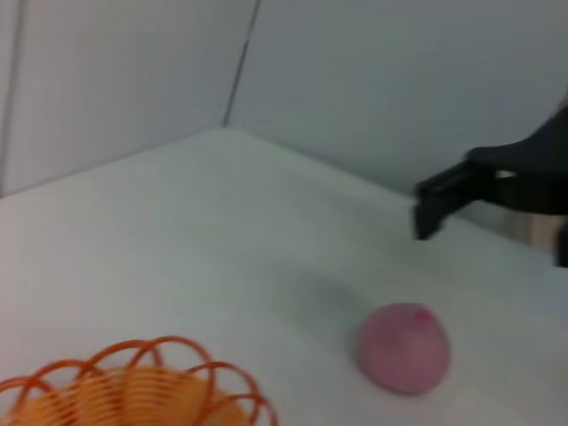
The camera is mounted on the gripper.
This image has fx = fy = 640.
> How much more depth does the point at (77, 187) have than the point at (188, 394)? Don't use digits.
twenty-three centimetres
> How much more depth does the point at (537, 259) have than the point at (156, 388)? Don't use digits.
thirty-nine centimetres
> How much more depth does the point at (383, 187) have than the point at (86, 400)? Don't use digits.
forty-nine centimetres
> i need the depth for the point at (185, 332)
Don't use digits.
forty-two centimetres
